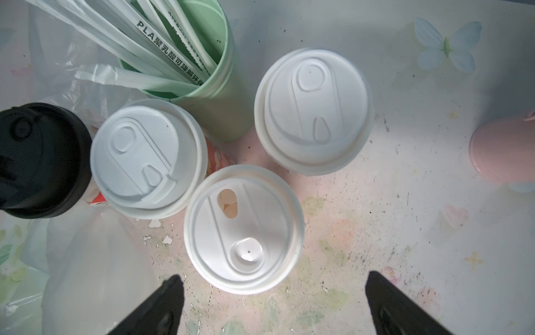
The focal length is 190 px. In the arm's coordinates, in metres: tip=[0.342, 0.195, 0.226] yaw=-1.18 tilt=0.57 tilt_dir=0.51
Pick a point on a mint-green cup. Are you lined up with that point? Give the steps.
Mint-green cup: pixel (218, 103)
Going straight down, the gripper lands at: (274, 260)
Gap right in the picture ≈ -0.064 m
Gap up in the picture ≈ 0.128 m
Picture right, in the arm's axes = (cos(yaw), sin(yaw)) = (cos(-1.18), sin(-1.18)) = (0.381, -0.925)
Picture up, in the arm's axes = (-sin(yaw), cos(yaw)) = (0.925, 0.381)
Move = gap right × picture right + gap up × picture up = -0.064 × (0.381, -0.925) + 0.128 × (0.925, 0.381) = (0.094, 0.108) m
Goal = tip + move = (0.342, 0.195) + (0.094, 0.108) = (0.436, 0.303) m
Distance to move = √(0.094² + 0.108²) = 0.143 m
Lined up (within 0.02 m)? 0.143 ≥ 0.02, so no
